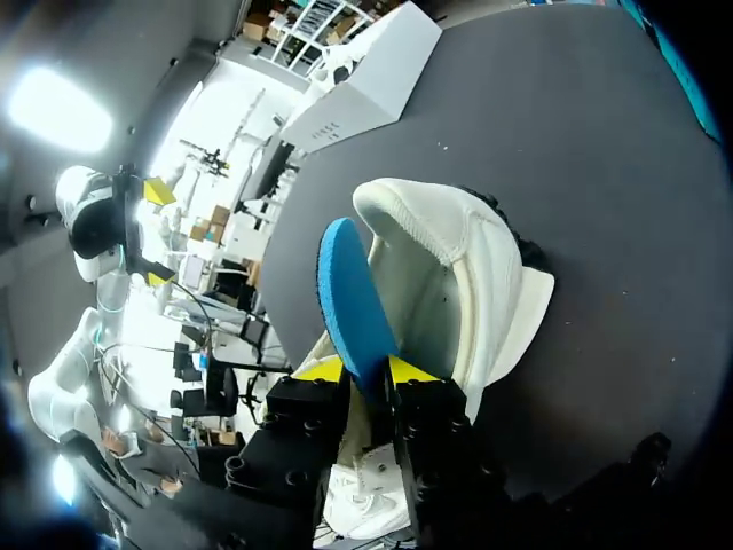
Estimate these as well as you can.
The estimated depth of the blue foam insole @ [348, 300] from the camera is 3.8 inches.
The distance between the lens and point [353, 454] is 3.9 inches.
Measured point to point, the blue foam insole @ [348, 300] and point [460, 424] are 2.5 inches apart.
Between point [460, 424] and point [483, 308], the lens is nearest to point [460, 424].
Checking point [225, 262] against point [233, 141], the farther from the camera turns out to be point [225, 262].
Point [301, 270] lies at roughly 16.2 inches from the camera.
